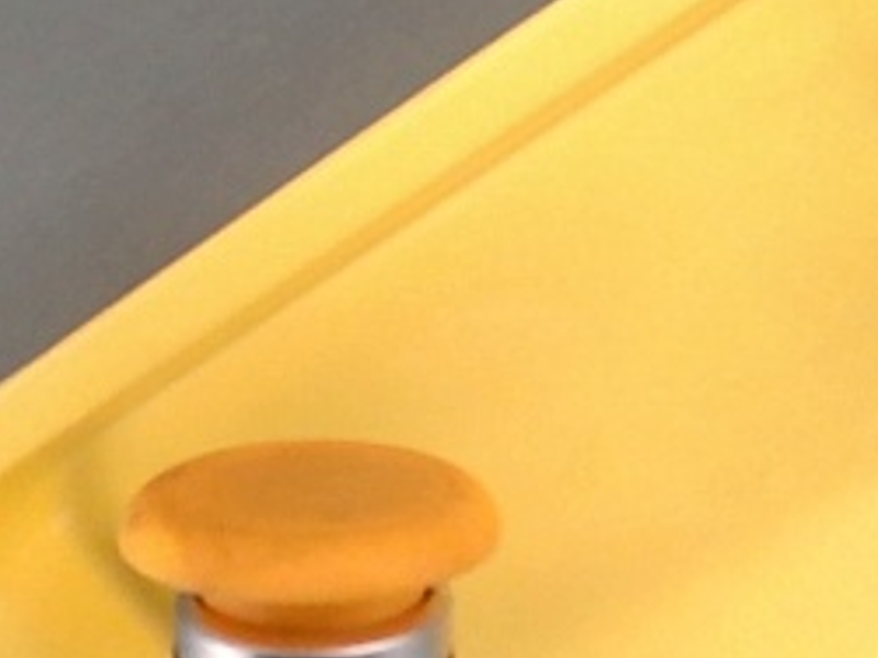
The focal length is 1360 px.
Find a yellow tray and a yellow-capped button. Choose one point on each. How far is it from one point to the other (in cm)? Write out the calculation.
Yellow tray: at (872, 292), depth ≈ 27.5 cm
Yellow-capped button: at (306, 537), depth ≈ 13.1 cm
Gap across the image ≈ 11.2 cm
Depth gap = 27.5 - 13.1 = 14.4 cm
Straight-line distance = sqrt(gap across the image^2 + depth gap^2) = sqrt(11.2^2 + 14.4^2) = 18.2 cm
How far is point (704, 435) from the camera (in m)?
0.286
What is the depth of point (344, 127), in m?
0.266
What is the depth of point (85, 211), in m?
0.273
